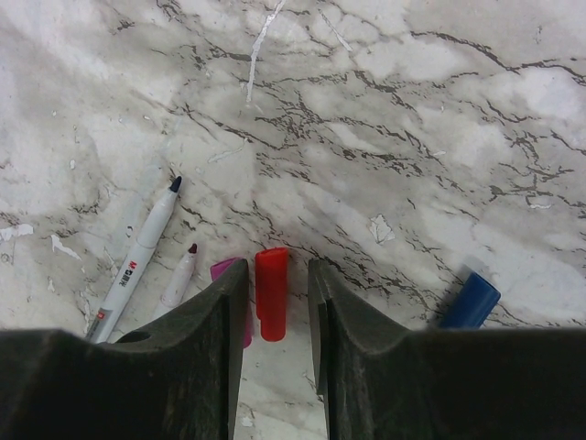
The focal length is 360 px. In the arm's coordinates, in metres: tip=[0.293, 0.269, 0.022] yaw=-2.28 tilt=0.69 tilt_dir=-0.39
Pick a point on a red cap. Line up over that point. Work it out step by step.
Red cap: at (271, 291)
Going straight down, the gripper lands at: (278, 266)
Gap right in the picture ≈ -0.002 m
Gap up in the picture ≈ -0.011 m
Picture right, in the arm's axes = (cos(yaw), sin(yaw)) = (cos(-2.28), sin(-2.28)) = (-0.651, -0.759)
Picture up, in the arm's axes = (-sin(yaw), cos(yaw)) = (0.759, -0.651)
Move = gap right × picture right + gap up × picture up = -0.002 × (-0.651, -0.759) + (-0.011) × (0.759, -0.651) = (-0.007, 0.009) m
New position = tip + move = (0.293, 0.269) + (-0.007, 0.009) = (0.286, 0.278) m
Distance to move = √((-0.007)² + 0.009²) = 0.011 m
Lined up to begin with (within 0.02 m)? 0.011 < 0.02, so yes
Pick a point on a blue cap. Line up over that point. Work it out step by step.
Blue cap: at (470, 300)
Going straight down, the gripper lands at: (278, 266)
Gap right in the picture ≈ 0.075 m
Gap up in the picture ≈ -0.007 m
Picture right, in the arm's axes = (cos(yaw), sin(yaw)) = (cos(-2.28), sin(-2.28)) = (-0.651, -0.759)
Picture up, in the arm's axes = (-sin(yaw), cos(yaw)) = (0.759, -0.651)
Move = gap right × picture right + gap up × picture up = 0.075 × (-0.651, -0.759) + (-0.007) × (0.759, -0.651) = (-0.054, -0.052) m
New position = tip + move = (0.293, 0.269) + (-0.054, -0.052) = (0.239, 0.217) m
Distance to move = √((-0.054)² + (-0.052)²) = 0.075 m
Lined up to begin with (within 0.02 m)? 0.075 ≥ 0.02, so no
